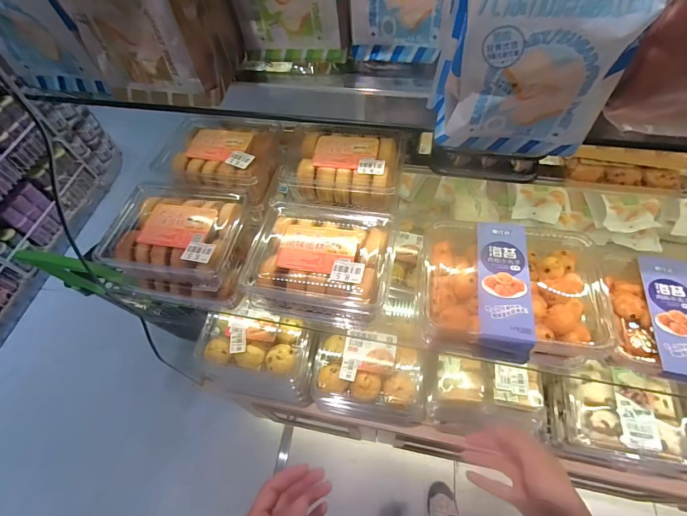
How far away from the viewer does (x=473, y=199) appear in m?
0.83

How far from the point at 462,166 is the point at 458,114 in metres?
0.43

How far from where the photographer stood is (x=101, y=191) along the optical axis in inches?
69.34

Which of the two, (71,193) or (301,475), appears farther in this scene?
(71,193)

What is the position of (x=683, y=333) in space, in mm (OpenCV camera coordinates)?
(424, 94, 449)

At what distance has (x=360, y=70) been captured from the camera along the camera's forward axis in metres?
0.40

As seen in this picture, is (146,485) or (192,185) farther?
(146,485)

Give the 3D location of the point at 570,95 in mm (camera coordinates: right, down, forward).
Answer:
(150, -107, 238)

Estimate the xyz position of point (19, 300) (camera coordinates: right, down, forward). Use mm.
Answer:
(-1300, 171, 1445)

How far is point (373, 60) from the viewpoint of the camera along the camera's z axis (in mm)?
384

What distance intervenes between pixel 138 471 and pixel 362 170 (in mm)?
1503

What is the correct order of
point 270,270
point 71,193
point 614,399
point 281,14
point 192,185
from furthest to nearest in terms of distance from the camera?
1. point 71,193
2. point 614,399
3. point 192,185
4. point 270,270
5. point 281,14

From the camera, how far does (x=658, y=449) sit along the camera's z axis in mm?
597

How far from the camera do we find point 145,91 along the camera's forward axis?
13.96 inches

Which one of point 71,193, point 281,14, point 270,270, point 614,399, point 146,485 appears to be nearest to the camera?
point 281,14

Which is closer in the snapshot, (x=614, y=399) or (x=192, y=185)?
(x=192, y=185)

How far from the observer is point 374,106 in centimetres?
43.0

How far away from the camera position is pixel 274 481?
0.35m

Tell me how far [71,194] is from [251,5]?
1.68m

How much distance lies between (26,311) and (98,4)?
5.510 ft

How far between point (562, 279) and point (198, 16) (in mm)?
480

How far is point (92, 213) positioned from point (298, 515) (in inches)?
73.92

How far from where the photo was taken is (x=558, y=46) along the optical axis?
212 mm
